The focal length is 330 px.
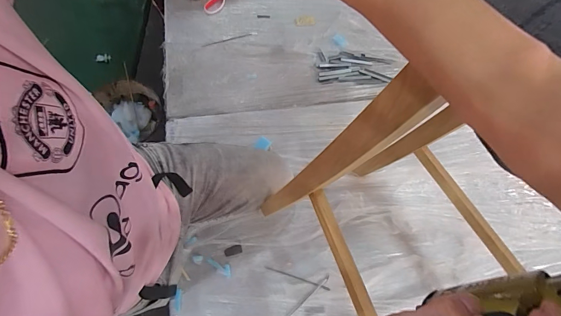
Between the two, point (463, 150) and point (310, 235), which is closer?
point (310, 235)

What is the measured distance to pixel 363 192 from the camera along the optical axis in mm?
881

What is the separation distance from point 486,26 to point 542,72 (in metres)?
0.04

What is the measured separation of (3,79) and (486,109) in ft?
0.94

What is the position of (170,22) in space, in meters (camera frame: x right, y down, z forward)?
(-0.358, -0.439, 1.061)

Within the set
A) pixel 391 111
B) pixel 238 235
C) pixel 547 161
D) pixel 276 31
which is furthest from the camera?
pixel 276 31

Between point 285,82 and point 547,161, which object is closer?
point 547,161

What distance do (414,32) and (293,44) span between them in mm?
873

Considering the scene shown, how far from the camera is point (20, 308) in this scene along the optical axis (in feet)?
0.66

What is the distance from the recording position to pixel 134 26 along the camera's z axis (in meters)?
1.77

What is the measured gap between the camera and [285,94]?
0.97m

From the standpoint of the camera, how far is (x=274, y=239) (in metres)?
0.84

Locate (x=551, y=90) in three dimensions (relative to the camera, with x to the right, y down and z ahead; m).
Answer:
(0.144, -0.036, 0.173)

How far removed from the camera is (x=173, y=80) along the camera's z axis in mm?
992

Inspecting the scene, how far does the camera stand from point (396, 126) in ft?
1.19

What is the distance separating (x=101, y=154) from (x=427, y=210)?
82.1 centimetres

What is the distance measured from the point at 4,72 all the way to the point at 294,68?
869 millimetres

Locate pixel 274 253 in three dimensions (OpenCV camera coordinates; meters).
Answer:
(-0.015, 0.242, 0.828)

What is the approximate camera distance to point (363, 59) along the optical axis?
1.03 metres

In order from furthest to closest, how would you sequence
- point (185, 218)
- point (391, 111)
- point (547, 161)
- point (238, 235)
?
point (238, 235)
point (185, 218)
point (391, 111)
point (547, 161)

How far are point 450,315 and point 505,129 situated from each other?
11.7 cm

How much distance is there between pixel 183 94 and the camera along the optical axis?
963 millimetres

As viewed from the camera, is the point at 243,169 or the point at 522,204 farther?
the point at 522,204
